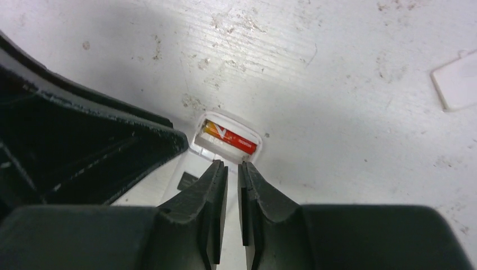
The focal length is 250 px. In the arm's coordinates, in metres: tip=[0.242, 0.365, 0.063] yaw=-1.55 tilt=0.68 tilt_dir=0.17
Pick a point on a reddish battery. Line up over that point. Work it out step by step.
Reddish battery: pixel (212, 129)
Spot straight below the gripper: (238, 147)
Offset right in the image: about -0.021 m
Offset up in the image: about 0.013 m
Image right, in the arm's axes = (cos(yaw), sin(yaw)) = (cos(-1.55), sin(-1.55)) = (0.021, -1.000)
Image up, in the arm's axes = (-sin(yaw), cos(yaw)) = (1.000, 0.021)
Move = offset right * image right + offset up * image up = -0.021 * (0.021, -1.000) + 0.013 * (1.000, 0.021) = (0.013, 0.021) m
Goal = tip + move = (0.242, 0.365) + (0.013, 0.021) = (0.255, 0.386) m
Distance to move = sqrt(0.013^2 + 0.021^2) = 0.025 m
Lined up to begin with (within 0.02 m)? 0.025 >= 0.02, so no
